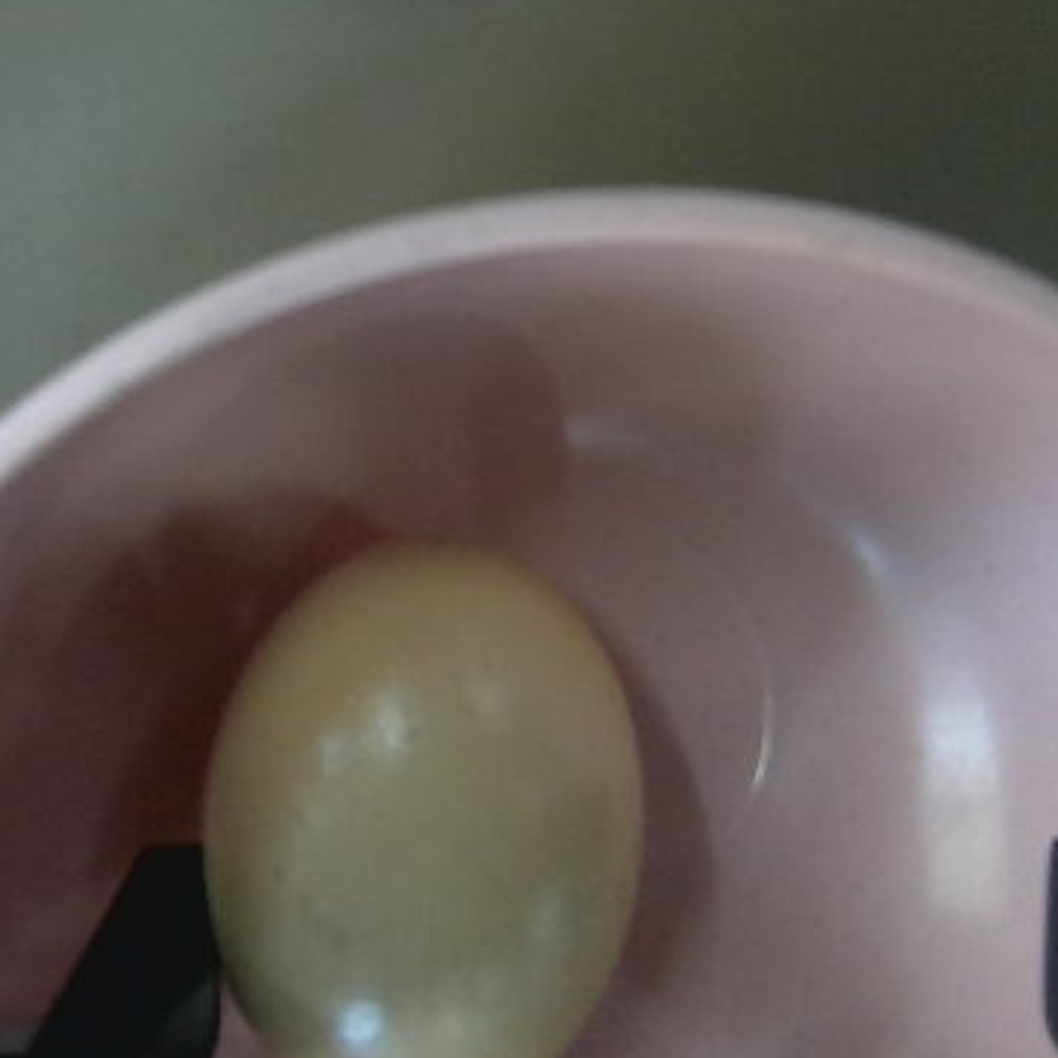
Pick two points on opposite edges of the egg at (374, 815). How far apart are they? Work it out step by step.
True span ≈ 4.1 cm
Endpoints: (204, 815), (639, 815)
Apparent span = 639 - 204 = 435 px
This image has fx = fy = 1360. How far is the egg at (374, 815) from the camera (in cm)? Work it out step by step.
Depth = focal length × true span / apparent span = 1360 × 4.1 / 435 = 12.8 cm
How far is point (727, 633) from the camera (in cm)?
15.2
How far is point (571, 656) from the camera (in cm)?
12.9
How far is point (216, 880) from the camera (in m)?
0.125
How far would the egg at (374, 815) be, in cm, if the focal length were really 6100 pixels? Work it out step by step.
Depth = focal length × true span / apparent span = 6100 × 4.1 / 435 = 57.5 cm
